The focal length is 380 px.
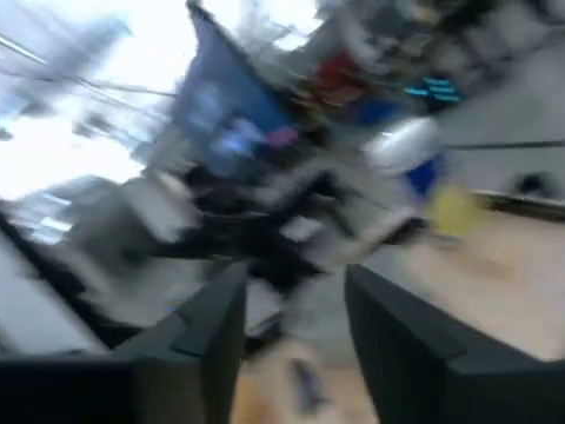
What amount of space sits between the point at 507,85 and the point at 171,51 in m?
3.39

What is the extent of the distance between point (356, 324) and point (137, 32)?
422.8 centimetres

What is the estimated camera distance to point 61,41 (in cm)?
343.5

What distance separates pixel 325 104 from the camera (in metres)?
4.49

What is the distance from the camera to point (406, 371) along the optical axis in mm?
71

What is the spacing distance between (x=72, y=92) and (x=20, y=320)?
213.7cm

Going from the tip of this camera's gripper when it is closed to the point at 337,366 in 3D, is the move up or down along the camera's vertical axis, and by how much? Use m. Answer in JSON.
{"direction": "down", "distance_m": 0.215}

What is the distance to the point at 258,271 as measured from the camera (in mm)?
759

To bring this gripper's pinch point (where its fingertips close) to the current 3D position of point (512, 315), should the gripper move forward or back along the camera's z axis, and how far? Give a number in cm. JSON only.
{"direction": "forward", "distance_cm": 35.2}

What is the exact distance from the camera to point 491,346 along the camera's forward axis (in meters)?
0.06

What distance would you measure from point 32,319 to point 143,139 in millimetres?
1896

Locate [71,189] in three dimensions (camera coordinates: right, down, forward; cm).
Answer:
(-205.9, -22.5, 359.6)

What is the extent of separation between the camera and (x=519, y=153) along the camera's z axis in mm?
2705

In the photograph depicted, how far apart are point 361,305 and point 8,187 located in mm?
4247

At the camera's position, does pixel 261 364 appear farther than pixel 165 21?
No

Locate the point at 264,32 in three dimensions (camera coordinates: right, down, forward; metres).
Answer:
(-0.207, -1.990, 4.219)

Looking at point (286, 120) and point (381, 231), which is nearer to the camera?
point (381, 231)

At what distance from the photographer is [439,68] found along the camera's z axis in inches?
167.65

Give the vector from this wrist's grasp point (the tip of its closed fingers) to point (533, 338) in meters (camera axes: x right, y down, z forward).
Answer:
(0.263, 0.116, 0.310)

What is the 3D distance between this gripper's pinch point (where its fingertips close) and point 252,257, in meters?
0.64

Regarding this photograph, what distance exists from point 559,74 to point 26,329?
4.82m

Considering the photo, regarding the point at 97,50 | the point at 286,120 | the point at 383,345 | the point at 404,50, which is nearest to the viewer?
the point at 383,345

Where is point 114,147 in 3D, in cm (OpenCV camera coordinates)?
(-167.5, -64.1, 371.3)

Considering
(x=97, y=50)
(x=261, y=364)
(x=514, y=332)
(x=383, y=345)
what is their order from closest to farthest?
(x=383, y=345) → (x=514, y=332) → (x=261, y=364) → (x=97, y=50)

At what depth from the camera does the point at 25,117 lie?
11.417ft

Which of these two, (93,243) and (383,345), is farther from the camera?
(93,243)

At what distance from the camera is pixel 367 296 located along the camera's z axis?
0.09 m
